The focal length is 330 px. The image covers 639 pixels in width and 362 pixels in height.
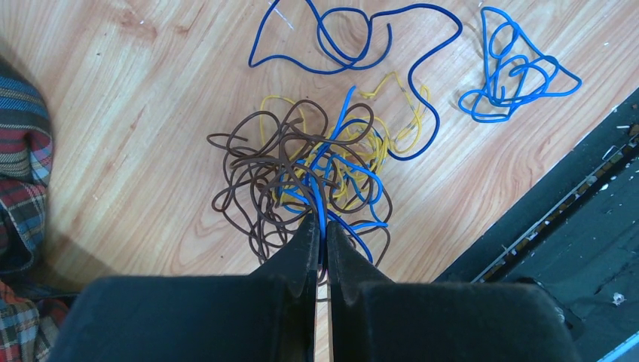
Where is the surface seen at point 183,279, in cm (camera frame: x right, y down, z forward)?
(-1.5, 1.0, 3.5)

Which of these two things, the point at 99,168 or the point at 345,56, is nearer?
the point at 345,56

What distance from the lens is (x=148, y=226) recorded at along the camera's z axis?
0.252 meters

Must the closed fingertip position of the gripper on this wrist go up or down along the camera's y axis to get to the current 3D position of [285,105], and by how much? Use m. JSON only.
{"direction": "up", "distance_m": 0.072}

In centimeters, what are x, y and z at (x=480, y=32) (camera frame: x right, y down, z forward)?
(10.0, -9.8, 20.8)

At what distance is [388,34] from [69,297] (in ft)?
0.975

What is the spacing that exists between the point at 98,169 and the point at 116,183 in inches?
0.64

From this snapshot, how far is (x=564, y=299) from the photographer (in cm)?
25.6

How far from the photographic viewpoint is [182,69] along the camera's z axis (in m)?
0.219

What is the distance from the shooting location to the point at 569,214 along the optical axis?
9.58 inches

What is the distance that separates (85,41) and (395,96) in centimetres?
21.1

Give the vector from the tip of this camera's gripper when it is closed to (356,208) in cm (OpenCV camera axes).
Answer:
(2.3, -0.1, 8.3)

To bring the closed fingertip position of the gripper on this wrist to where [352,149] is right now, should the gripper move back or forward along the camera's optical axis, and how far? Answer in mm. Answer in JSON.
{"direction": "forward", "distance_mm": 81}

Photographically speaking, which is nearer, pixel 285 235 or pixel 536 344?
pixel 536 344

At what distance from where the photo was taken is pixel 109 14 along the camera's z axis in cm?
21.0

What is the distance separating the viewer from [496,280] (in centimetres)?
26.0

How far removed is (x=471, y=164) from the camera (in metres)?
0.232

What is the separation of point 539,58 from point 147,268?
0.326 meters

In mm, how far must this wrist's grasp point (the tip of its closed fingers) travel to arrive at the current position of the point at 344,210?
86

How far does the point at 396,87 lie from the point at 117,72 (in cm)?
19.1

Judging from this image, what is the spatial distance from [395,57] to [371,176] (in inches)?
3.18

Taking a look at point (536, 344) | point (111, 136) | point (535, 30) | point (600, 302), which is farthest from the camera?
point (600, 302)

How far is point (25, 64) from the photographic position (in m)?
0.220

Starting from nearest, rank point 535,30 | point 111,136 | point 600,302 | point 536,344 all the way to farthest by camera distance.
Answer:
point 536,344, point 535,30, point 111,136, point 600,302

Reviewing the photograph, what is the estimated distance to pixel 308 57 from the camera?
215 millimetres

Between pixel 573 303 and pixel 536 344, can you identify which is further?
pixel 573 303

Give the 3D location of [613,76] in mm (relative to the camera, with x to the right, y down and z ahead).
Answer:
(191, -71, 213)
